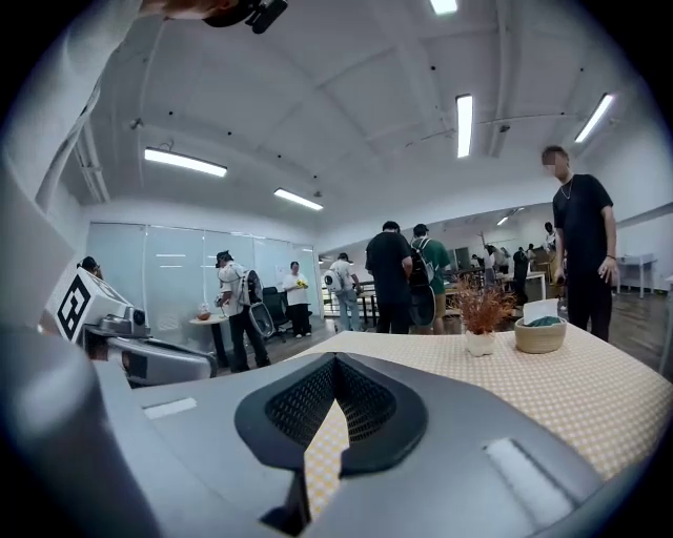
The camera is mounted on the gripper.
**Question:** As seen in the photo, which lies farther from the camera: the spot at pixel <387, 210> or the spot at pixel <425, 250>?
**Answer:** the spot at pixel <387, 210>

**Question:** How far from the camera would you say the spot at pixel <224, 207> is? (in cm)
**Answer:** 281 cm

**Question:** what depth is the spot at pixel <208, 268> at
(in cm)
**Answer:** 251 cm

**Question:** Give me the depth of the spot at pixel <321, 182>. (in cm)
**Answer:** 360 cm

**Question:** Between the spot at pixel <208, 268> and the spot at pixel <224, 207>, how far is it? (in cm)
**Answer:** 133 cm

